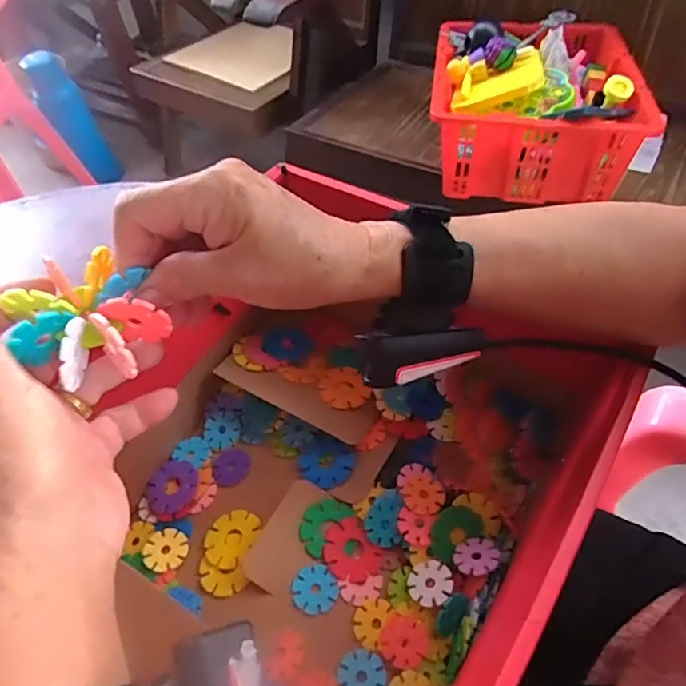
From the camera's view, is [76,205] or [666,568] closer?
[666,568]

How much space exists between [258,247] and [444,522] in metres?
0.252

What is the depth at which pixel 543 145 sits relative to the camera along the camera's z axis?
2.663 ft

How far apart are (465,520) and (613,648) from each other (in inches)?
5.38

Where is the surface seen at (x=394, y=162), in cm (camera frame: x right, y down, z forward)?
(9.9, -34.2, 103.1)

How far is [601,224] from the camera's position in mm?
286

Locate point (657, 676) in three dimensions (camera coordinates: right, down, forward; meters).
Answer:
(0.150, 0.159, 0.251)

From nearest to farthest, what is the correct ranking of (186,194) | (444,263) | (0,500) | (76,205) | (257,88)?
1. (0,500)
2. (186,194)
3. (444,263)
4. (76,205)
5. (257,88)

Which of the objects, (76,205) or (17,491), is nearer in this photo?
(17,491)

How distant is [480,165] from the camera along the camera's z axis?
871 mm

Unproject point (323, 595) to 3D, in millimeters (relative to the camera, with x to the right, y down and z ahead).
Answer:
(-13, 175, 374)

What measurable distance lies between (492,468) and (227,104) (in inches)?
41.99

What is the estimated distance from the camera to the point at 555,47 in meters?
0.910

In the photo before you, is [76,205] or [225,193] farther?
[76,205]

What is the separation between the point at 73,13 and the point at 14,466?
6.229ft

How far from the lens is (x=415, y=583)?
0.377 metres

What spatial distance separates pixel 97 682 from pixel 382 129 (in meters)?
1.077

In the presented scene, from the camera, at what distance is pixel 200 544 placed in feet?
1.346

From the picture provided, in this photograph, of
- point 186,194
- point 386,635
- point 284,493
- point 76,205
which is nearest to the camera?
point 186,194

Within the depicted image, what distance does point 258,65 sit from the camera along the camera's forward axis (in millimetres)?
1321

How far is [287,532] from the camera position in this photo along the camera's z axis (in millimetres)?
391

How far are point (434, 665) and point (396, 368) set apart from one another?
0.216m

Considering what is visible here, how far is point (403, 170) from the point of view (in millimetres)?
1041
